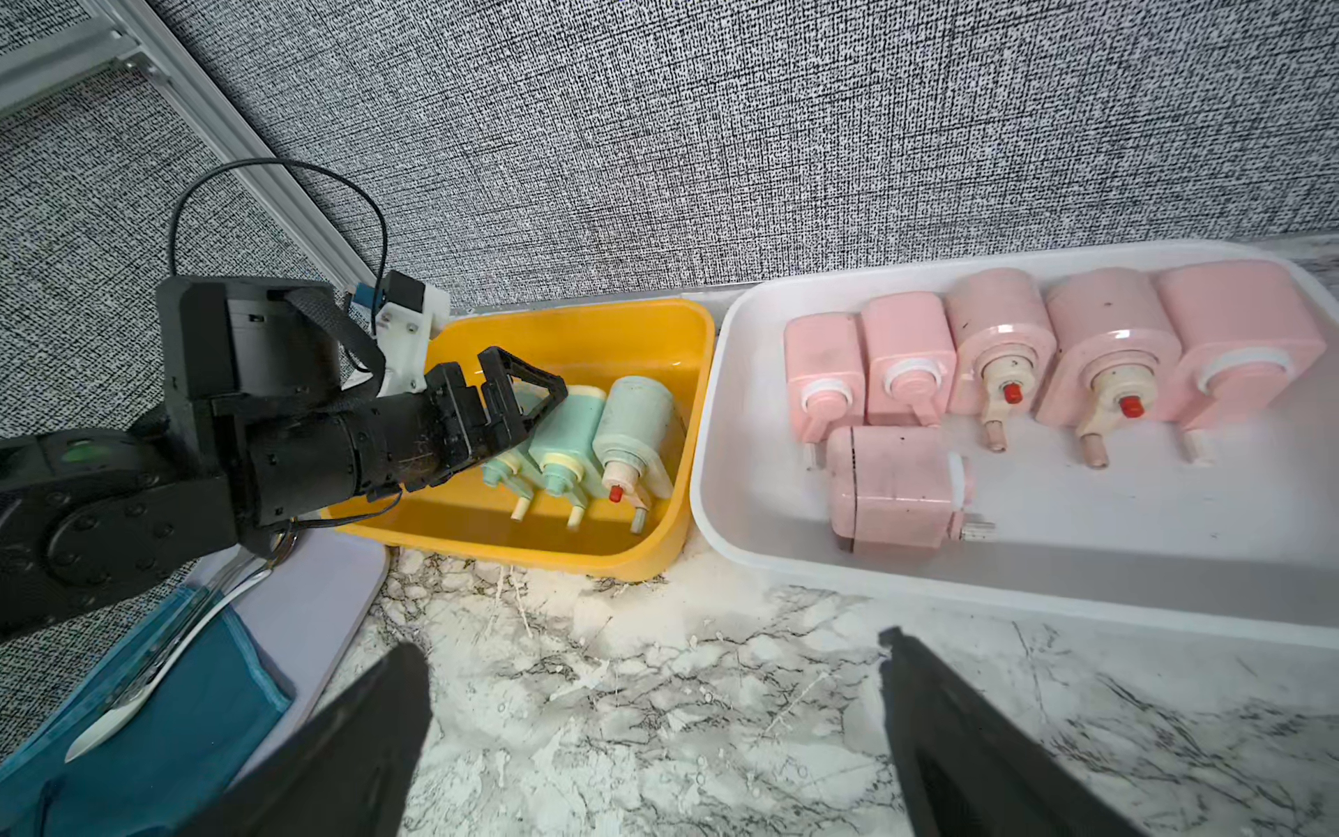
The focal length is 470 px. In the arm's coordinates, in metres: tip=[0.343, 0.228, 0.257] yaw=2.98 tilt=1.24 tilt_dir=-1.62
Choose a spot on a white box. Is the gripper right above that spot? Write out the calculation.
White box: at (1088, 579)
Where the gripper would land: (787, 806)
Error right in the image: about 0.198 m
Error up in the image: about 0.096 m
Image right, in the arm's axes = (cos(yaw), sin(yaw)) = (cos(2.98), sin(2.98)) = (-0.987, 0.161)
Image up, in the arm's axes = (-sin(yaw), cos(yaw)) = (-0.161, -0.987)
Move = error right * image right + error up * image up = 0.198 * (-0.987, 0.161) + 0.096 * (-0.161, -0.987) = (-0.211, -0.063) m
Target = tip + move = (0.343, 0.228) + (-0.211, -0.063) = (0.132, 0.165) m
Distance to move = sqrt((-0.211)^2 + (-0.063)^2) = 0.220 m
Lined up (within 0.02 m)? 0.220 >= 0.02, so no
